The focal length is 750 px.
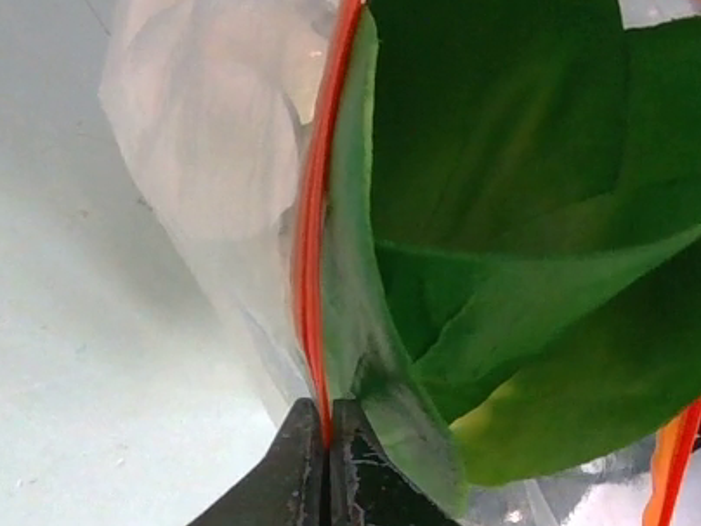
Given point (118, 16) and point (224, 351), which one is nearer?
point (118, 16)

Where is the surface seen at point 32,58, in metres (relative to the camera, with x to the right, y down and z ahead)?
(-0.128, -0.082, 0.304)

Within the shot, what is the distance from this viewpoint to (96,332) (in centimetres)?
31.5

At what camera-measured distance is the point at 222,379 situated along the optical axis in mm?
350

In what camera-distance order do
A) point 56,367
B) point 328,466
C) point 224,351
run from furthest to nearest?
1. point 224,351
2. point 56,367
3. point 328,466

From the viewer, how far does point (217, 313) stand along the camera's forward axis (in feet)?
1.14

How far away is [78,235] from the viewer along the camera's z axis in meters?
0.31

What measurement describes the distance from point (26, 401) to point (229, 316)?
0.09 metres

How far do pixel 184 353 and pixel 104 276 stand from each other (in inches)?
1.97

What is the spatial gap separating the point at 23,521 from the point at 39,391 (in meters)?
0.05

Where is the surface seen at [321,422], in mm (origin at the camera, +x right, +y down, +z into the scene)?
(-5, 28, 130)

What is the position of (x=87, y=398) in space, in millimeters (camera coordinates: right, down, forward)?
(-112, 58, 312)

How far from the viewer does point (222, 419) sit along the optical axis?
34.9 cm

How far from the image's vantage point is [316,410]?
0.14 metres

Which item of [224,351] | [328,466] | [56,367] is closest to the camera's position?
[328,466]

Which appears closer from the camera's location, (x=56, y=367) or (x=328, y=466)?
(x=328, y=466)

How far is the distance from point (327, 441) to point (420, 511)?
0.03 meters

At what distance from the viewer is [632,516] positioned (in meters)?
0.53

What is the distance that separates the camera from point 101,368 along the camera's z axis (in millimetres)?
316

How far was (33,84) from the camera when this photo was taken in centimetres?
30.4

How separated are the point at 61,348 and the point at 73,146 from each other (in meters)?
0.08

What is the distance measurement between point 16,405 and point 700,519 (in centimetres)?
52.6
